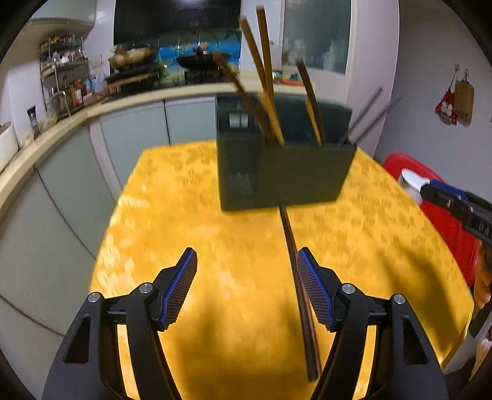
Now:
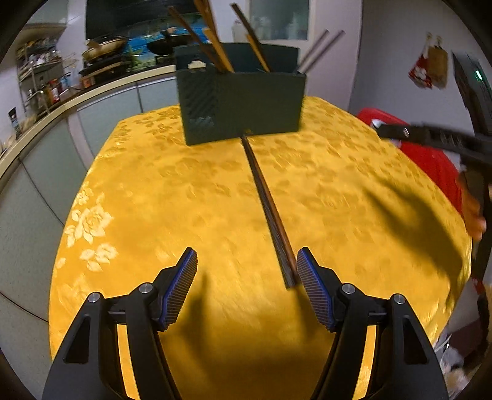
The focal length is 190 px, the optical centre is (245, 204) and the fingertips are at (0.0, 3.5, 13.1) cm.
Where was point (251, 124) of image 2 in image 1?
[291, 195]
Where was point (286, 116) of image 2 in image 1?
[328, 188]
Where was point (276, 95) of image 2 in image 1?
[324, 169]
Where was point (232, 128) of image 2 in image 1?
[272, 199]
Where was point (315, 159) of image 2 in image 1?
[350, 244]
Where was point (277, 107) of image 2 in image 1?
[322, 181]
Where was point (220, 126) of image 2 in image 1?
[260, 197]
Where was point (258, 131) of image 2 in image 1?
[297, 201]
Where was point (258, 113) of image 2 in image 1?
[301, 186]
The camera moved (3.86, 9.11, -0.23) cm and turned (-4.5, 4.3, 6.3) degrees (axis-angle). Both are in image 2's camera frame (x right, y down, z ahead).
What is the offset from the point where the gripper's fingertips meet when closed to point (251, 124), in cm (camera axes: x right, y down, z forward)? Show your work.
In image 1: (291, 195)
Lens distortion: too large to triangulate
Estimated depth ≈ 29.6 cm
Right of the camera ≈ 0.9 cm
Down from the camera ≈ -13.3 cm
From the fingertips = (right, down, depth) - fingertips = (0.9, -13.3, 29.6) - (0.0, 3.5, 13.1) = (0.9, -16.8, 16.5) cm
Would the fingertips close on that exact spot? no
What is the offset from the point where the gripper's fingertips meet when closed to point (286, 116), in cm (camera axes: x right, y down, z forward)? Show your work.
In image 1: (328, 188)
Lens distortion: too large to triangulate
Estimated depth ≈ 30.0 cm
Right of the camera ≈ 7.1 cm
Down from the camera ≈ -15.4 cm
From the fingertips = (right, down, depth) - fingertips = (7.1, -15.4, 30.0) - (0.0, 3.5, 13.1) = (7.1, -18.9, 16.9) cm
Would the fingertips close on that exact spot? no
